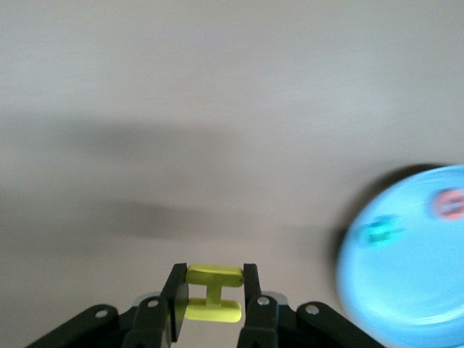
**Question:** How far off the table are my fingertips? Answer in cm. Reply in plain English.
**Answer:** The drop is 12.0 centimeters.

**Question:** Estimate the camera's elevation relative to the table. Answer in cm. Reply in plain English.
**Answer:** The camera is at 26.9 centimeters.

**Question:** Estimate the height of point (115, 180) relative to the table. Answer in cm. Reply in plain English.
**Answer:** It's 0.0 centimeters up.

